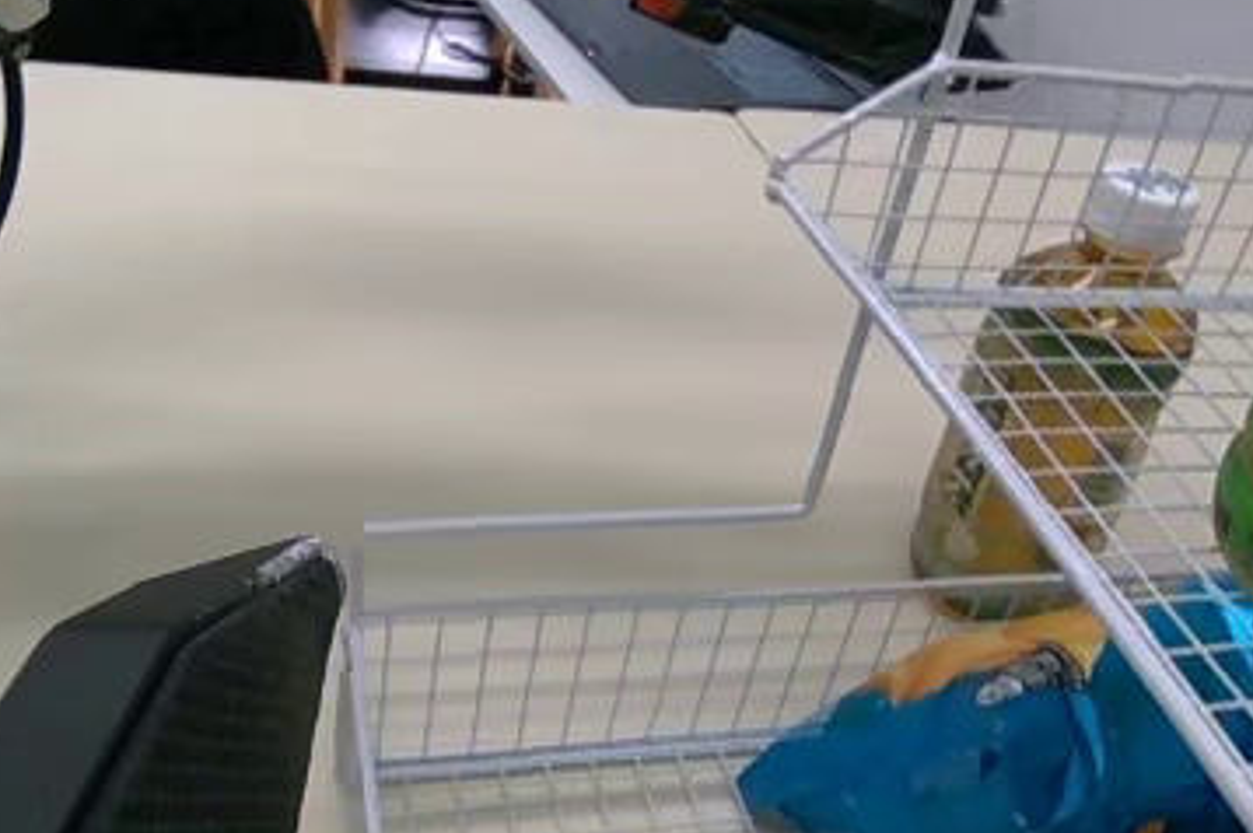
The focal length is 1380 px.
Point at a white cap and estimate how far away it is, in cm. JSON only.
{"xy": [1139, 204], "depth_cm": 37.3}
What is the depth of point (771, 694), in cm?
39.4
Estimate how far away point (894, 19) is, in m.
0.34
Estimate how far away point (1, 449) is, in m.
0.42
